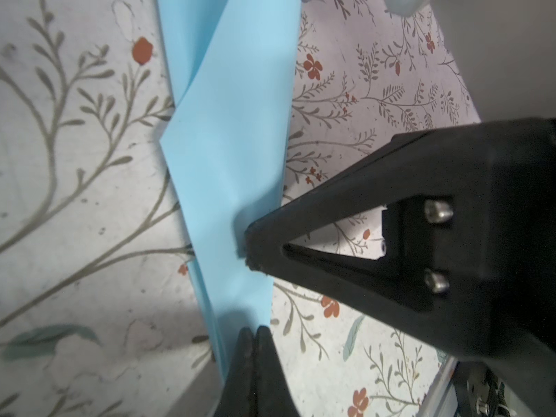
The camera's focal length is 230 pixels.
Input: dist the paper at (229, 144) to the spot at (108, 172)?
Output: 1.7 inches.
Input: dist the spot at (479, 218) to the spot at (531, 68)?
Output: 1.8 inches.
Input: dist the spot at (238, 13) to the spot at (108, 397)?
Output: 5.6 inches.
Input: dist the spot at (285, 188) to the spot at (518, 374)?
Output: 3.6 inches.
